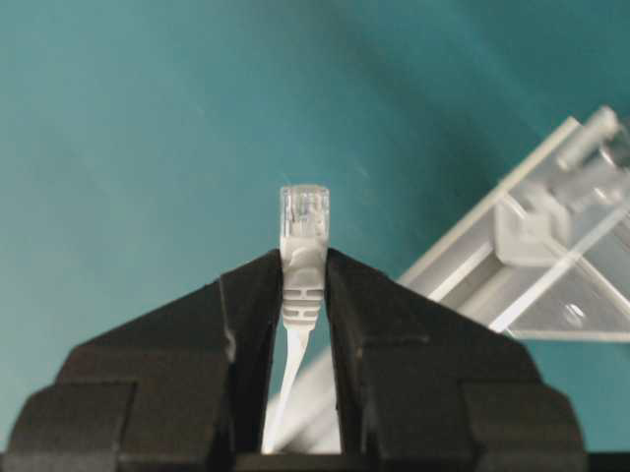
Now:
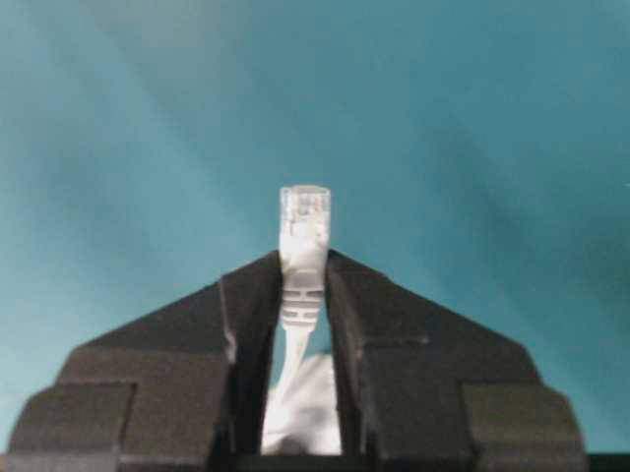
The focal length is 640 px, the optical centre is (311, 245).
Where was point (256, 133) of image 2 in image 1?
out of view
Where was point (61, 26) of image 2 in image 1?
out of view
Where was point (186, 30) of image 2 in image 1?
out of view
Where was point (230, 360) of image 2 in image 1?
on the gripper
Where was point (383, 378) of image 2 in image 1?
on the gripper
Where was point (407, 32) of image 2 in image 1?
out of view
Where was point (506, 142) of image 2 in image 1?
out of view
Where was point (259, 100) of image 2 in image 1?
out of view
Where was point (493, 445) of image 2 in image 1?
on the gripper
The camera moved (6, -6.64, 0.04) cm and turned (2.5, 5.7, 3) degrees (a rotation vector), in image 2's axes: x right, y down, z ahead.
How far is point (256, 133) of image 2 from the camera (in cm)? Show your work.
In image 1: out of view, so can't triangulate
Estimated depth ≈ 24.0 cm
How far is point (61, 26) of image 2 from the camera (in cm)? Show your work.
In image 1: out of view, so can't triangulate
Estimated depth ≈ 25.2 cm
